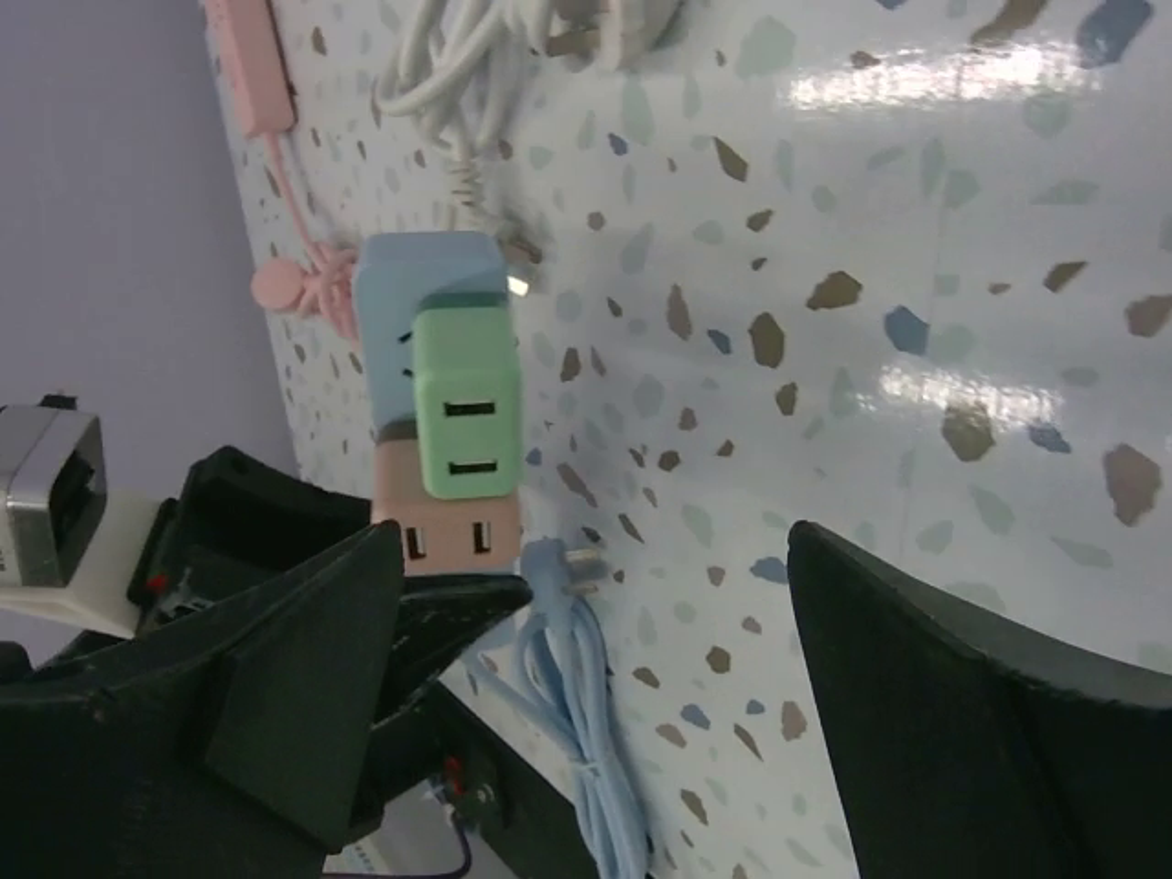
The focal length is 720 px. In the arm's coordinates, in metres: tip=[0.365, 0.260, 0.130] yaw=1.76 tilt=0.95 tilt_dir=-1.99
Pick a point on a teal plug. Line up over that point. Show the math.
Teal plug: at (466, 347)
Going straight down, the gripper lands at: (885, 414)
Offset right in the image ≈ -0.055 m
Offset up in the image ≈ 0.029 m
Image right, in the arm's axes = (cos(yaw), sin(yaw)) = (cos(1.76), sin(1.76)) = (-0.188, 0.982)
Image up, in the arm's axes = (-sin(yaw), cos(yaw)) = (-0.982, -0.188)
Move = offset right · image right + offset up · image up = -0.055 · (-0.188, 0.982) + 0.029 · (-0.982, -0.188) = (-0.018, -0.059) m
New position = tip + move = (0.365, 0.260) + (-0.018, -0.059) = (0.347, 0.201) m
Length of the move = √((-0.018)² + (-0.059)²) = 0.062 m
Already lined up (within 0.02 m)? 0.062 ≥ 0.02, so no
